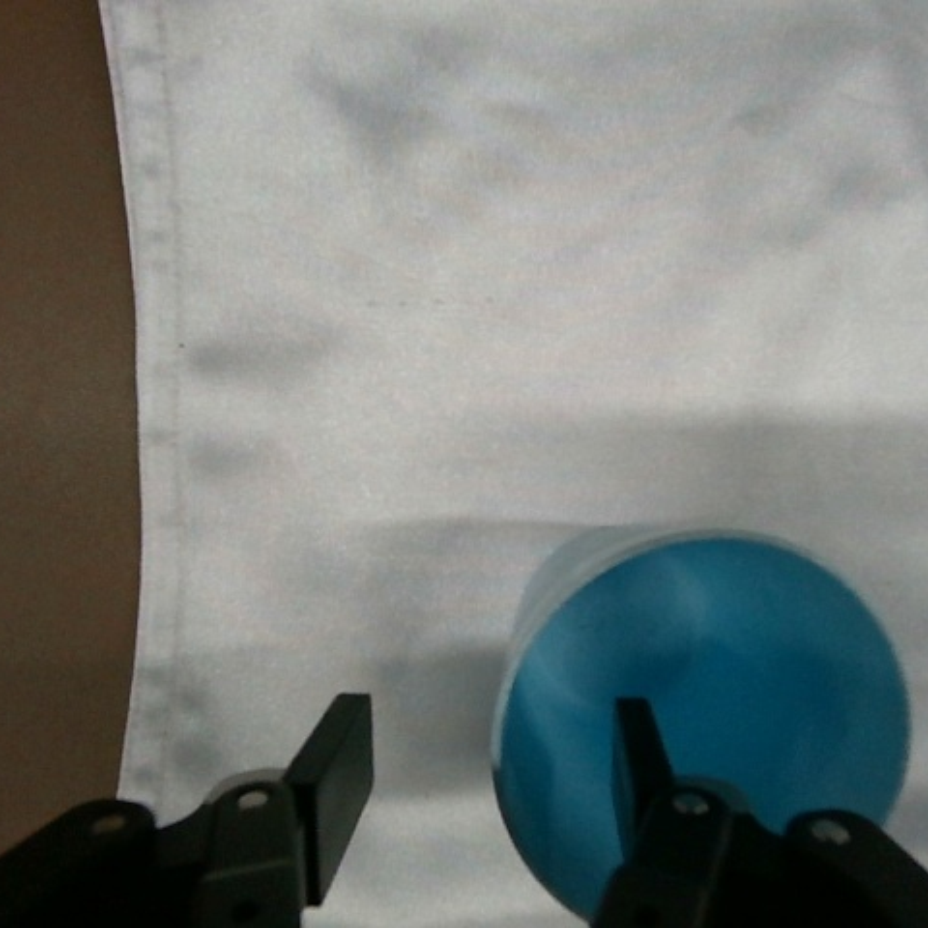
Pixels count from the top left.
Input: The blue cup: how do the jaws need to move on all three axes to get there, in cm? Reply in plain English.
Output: Move 6.5 cm to the right, 1.4 cm up and 1.7 cm forward.
